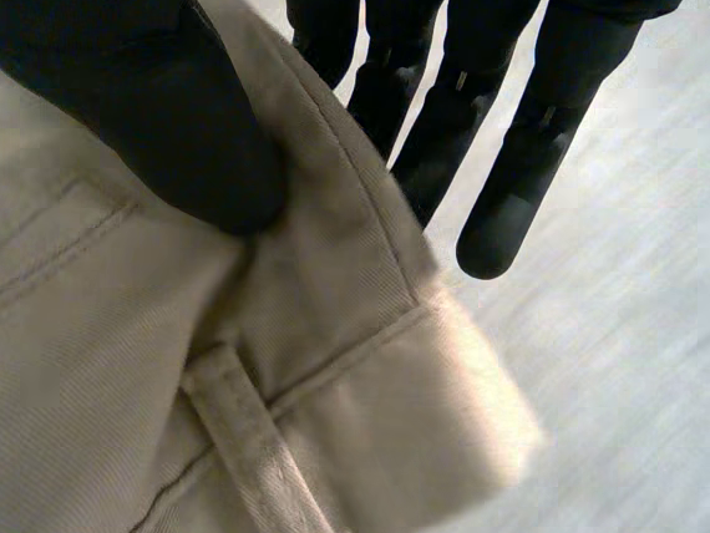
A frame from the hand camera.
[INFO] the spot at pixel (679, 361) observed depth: 0.599m
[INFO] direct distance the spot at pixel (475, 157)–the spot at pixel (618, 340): 0.290m
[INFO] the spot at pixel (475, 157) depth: 0.669m
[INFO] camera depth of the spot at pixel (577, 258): 0.632m
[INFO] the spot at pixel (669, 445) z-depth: 0.560m
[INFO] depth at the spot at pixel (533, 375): 0.568m
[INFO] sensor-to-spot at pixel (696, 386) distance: 0.590m
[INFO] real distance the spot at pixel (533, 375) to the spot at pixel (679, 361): 0.187m
